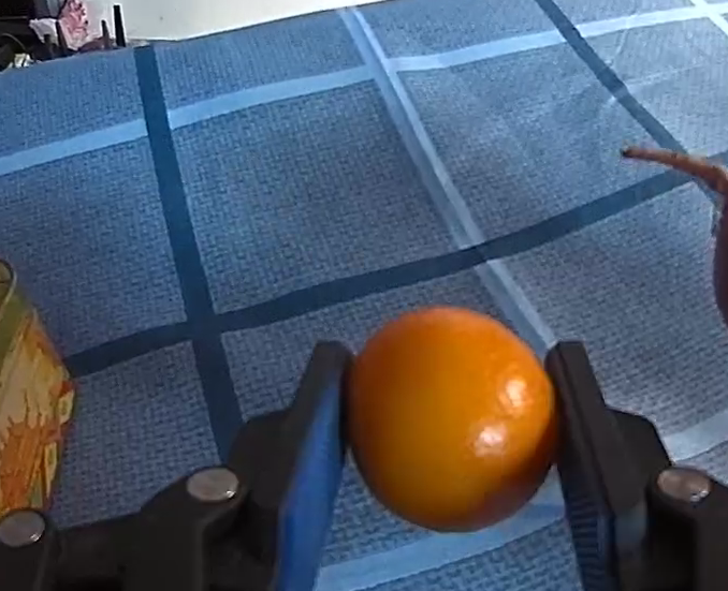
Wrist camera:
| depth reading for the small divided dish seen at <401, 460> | not found |
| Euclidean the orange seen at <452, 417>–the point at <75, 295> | 19.2 centimetres |
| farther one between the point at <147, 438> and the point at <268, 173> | the point at <268, 173> |
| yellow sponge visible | N |
